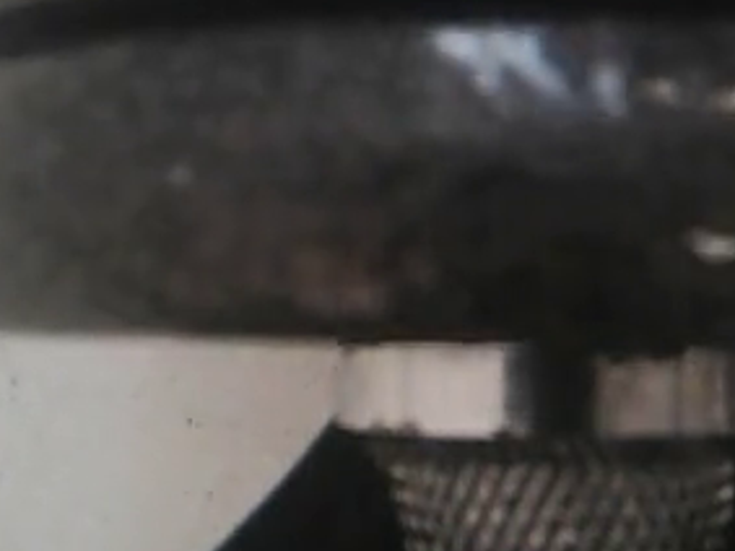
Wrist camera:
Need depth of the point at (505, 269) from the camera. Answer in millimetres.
That's 61 millimetres.
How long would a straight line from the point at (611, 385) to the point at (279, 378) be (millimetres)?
approx 76 millimetres
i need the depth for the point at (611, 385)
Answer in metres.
Somewhere near 0.080 metres.
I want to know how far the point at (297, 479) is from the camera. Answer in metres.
The point at (297, 479) sits about 0.096 metres away.
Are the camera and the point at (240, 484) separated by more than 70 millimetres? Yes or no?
Yes
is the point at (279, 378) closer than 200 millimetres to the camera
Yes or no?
Yes
